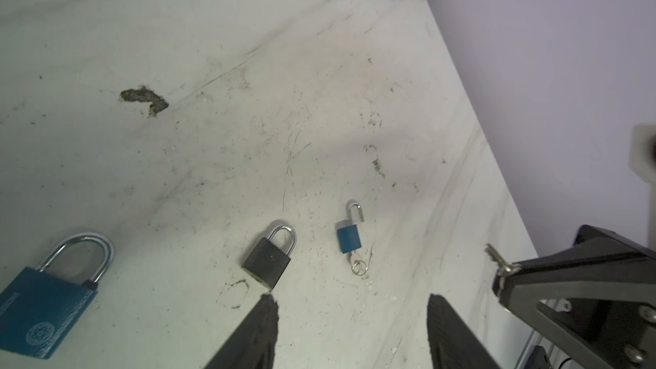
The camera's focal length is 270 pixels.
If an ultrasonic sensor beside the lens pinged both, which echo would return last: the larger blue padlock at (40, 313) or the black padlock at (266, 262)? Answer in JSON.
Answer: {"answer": "the black padlock"}
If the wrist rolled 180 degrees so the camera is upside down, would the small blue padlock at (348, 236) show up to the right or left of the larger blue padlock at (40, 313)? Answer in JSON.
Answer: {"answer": "left"}
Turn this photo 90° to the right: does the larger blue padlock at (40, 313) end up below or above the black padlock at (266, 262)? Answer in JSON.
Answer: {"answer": "above"}
